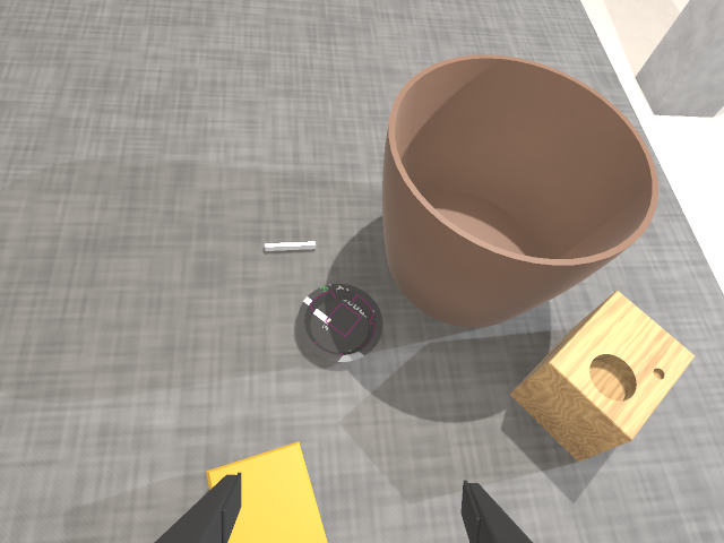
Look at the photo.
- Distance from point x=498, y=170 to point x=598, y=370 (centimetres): 15
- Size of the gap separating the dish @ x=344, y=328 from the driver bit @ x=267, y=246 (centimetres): 3
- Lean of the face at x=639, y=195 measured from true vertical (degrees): 3
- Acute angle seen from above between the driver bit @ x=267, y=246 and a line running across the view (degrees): 8
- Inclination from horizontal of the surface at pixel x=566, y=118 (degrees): 84
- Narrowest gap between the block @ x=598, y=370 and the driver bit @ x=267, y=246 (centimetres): 15
